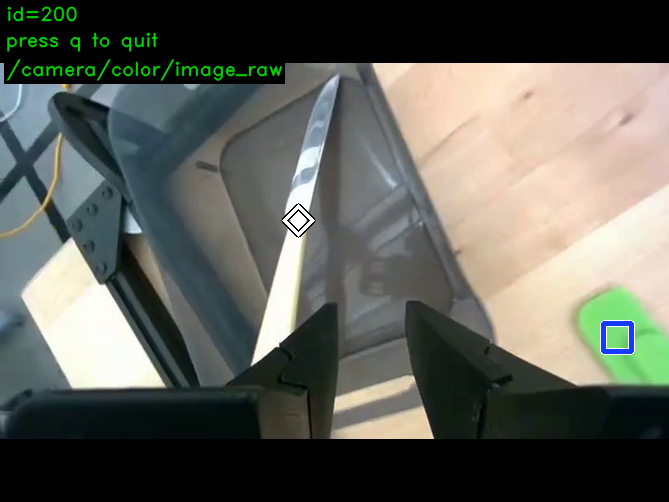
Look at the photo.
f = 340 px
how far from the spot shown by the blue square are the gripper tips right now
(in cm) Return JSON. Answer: {"value_cm": 15.9}
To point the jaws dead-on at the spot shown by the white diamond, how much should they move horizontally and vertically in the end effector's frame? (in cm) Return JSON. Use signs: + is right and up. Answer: {"right_cm": -3.2, "up_cm": 0.8}
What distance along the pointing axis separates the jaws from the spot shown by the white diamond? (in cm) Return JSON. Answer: {"value_cm": 9.0}
